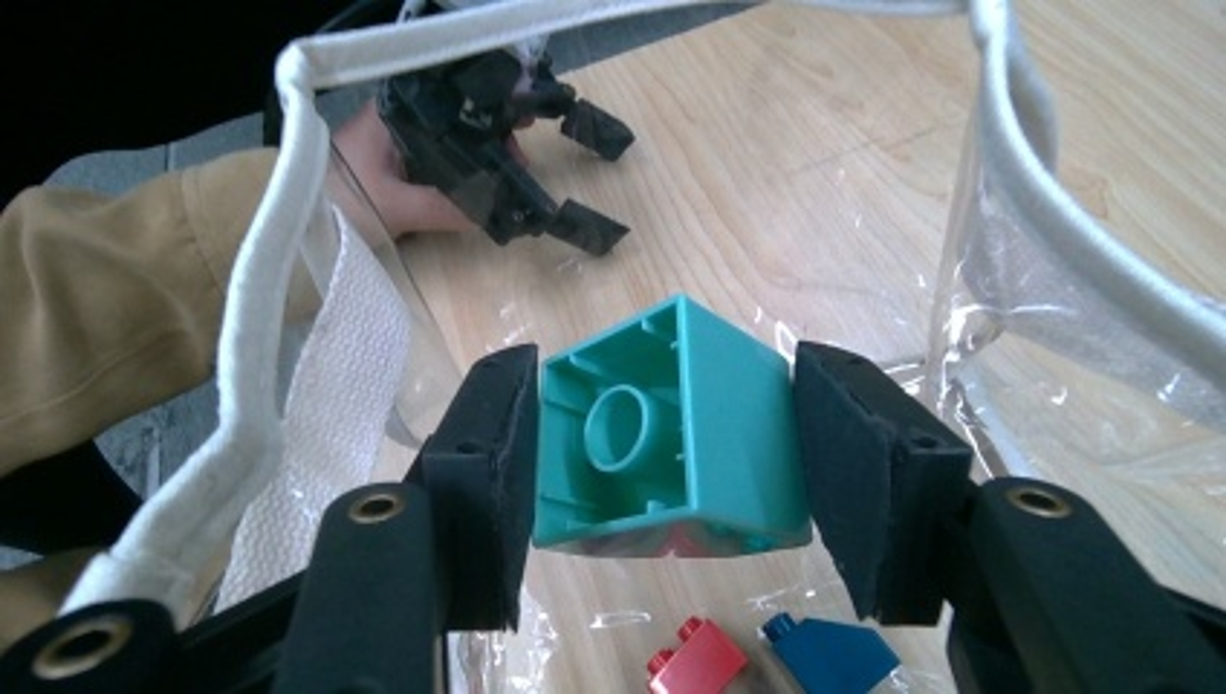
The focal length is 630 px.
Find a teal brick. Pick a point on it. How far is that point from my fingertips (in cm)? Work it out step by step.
Where the fingertips would meet: at (661, 383), depth ≈ 11.2 cm
Teal brick: at (666, 426), depth ≈ 10.7 cm
Ahead = object depth − fingertip depth = 10.7 − 11.2 = -0.5 cm
Right of the fingertips ≈ 0.0 cm
Down from the fingertips ≈ 0.7 cm
Total distance = √(ahead² + right² + down²) = √((-0.5)² + 0.0² + 0.7²) = 0.9 cm
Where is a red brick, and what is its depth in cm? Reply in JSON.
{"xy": [695, 654], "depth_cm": 22.6}
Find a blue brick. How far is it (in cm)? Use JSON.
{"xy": [831, 654], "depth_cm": 21.1}
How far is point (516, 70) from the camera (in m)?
0.298
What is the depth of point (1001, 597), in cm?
5.9
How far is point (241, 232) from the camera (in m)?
0.308
